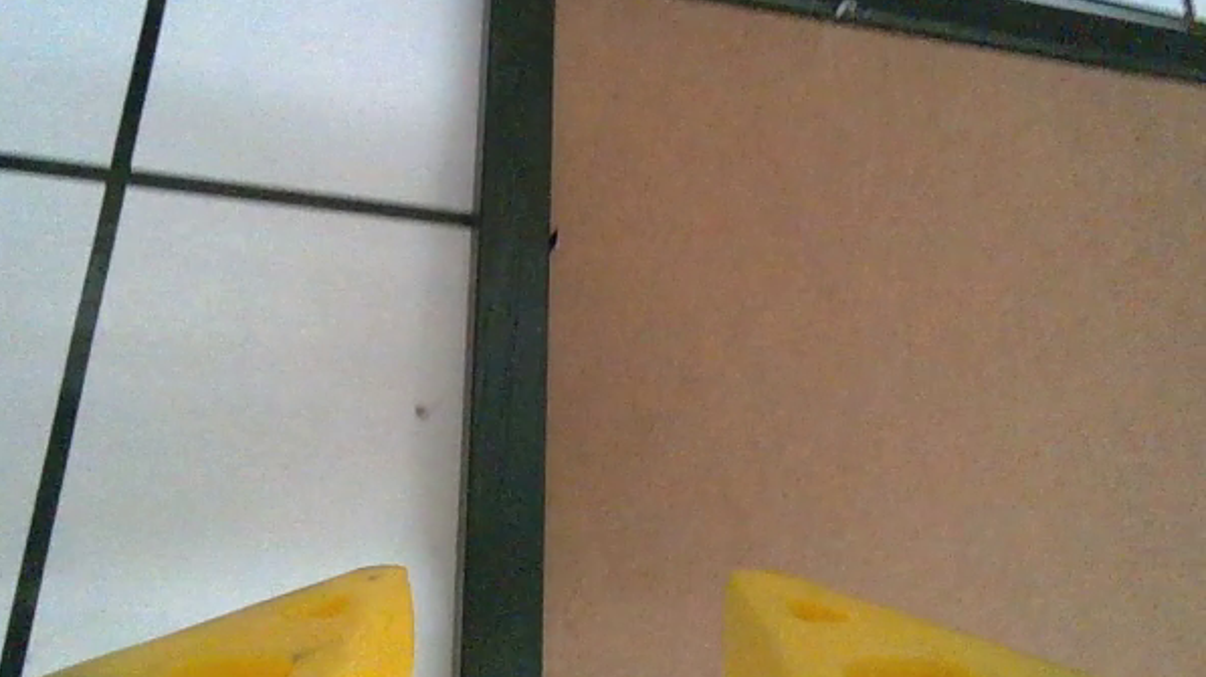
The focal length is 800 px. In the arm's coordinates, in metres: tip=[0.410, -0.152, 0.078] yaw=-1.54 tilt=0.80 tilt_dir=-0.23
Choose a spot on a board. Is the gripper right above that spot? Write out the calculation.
Board: pixel (863, 352)
Going straight down, the gripper lands at: (481, 591)
Offset right in the picture ≈ 0.092 m
Offset up in the picture ≈ 0.054 m
Picture right, in the arm's axes = (cos(yaw), sin(yaw)) = (cos(-1.54), sin(-1.54)) = (0.031, -1.000)
Picture up, in the arm's axes = (-sin(yaw), cos(yaw)) = (1.000, 0.031)
Move = offset right × picture right + offset up × picture up = 0.092 × (0.031, -1.000) + 0.054 × (1.000, 0.031) = (0.057, -0.090) m
Goal = tip + move = (0.410, -0.152) + (0.057, -0.090) = (0.467, -0.242) m
Distance to move = √(0.057² + (-0.090)²) = 0.107 m
Lined up (within 0.02 m)? 0.107 ≥ 0.02, so no
